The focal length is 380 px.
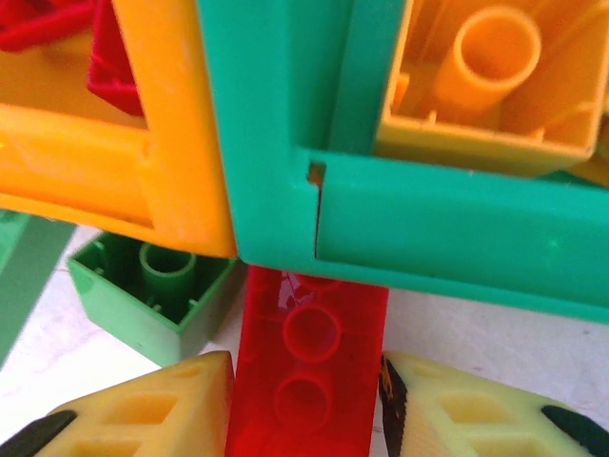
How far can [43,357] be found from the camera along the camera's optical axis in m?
0.117

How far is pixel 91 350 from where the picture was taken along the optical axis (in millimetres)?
115

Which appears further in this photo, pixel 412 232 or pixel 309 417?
pixel 309 417

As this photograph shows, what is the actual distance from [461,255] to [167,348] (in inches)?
2.62

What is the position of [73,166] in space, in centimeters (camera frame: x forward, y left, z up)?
(7.1, 4.3, 1.2)

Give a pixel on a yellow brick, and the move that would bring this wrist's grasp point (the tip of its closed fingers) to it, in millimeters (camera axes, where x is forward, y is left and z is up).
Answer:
[485, 86], offset (-34, -28, 58)

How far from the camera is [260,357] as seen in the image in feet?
0.276

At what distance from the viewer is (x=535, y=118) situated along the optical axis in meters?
0.066

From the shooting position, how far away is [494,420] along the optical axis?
0.066 meters

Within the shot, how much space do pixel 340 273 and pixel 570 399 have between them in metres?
0.075

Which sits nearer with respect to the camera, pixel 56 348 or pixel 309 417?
pixel 309 417

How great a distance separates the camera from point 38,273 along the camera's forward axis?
0.368 ft

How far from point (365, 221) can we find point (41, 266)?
10.2 cm

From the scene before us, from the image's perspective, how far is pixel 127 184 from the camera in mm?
70

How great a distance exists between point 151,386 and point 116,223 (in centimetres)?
3.4

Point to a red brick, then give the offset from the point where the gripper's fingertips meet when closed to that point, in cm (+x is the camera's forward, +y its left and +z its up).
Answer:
(309,333), offset (-1.0, -0.1, 1.2)

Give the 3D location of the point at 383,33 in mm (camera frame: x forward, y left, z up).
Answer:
(101, -23, 53)

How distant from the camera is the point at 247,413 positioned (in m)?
0.084

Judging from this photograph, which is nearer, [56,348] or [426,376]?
[426,376]
